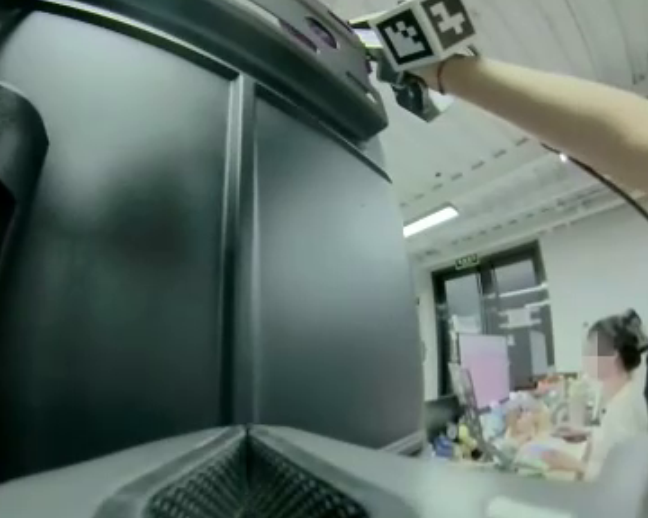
Operator: Looking at this photo, what's the depth of the spot at pixel (189, 87)?
Robot: ~17.8 cm
Operator: Looking at this photo, what's the depth of the spot at pixel (371, 330)?
Robot: ~24.2 cm
Operator: Looking at this photo, what's the depth of the spot at pixel (188, 387)?
Robot: ~11.0 cm
Operator: Looking at this photo, what's the depth of the spot at pixel (440, 256)?
Robot: ~415.5 cm
